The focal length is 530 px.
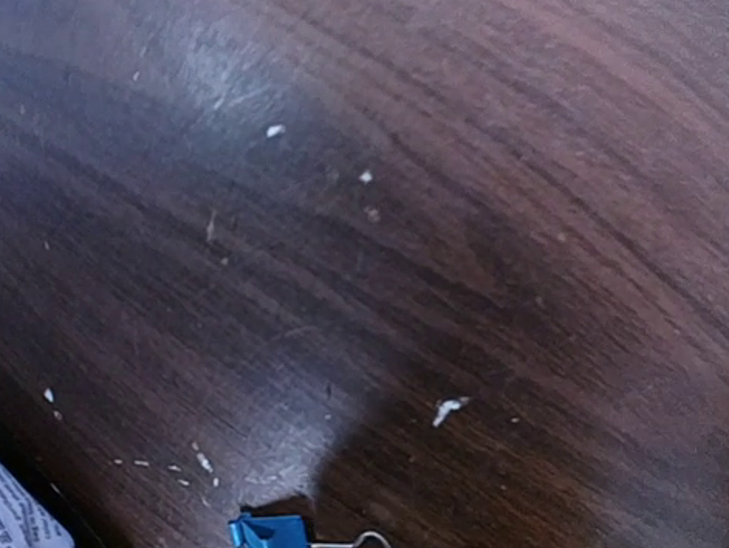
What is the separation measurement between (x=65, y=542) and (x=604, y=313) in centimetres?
14.1

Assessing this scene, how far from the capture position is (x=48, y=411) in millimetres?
119

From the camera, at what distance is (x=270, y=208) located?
0.11 m

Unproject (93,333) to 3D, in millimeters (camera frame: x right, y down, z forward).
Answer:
(-66, 14, 115)

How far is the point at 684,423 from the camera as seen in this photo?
92mm

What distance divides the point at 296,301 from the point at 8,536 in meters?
0.09

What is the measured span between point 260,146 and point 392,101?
0.094 feet

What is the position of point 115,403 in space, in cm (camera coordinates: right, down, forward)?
(-6.0, 3.1, 11.5)

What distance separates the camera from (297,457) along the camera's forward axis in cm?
10.6

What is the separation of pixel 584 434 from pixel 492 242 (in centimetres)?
4.3

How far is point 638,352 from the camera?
0.308 ft

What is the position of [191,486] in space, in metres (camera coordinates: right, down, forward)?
(-0.040, 0.050, 0.111)

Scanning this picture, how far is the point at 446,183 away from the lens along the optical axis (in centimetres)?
10.0

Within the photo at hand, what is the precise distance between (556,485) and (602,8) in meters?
0.10

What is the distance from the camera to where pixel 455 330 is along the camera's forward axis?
100 millimetres

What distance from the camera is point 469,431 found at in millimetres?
100

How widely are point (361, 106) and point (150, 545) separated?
0.12 m

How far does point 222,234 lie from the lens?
0.11m
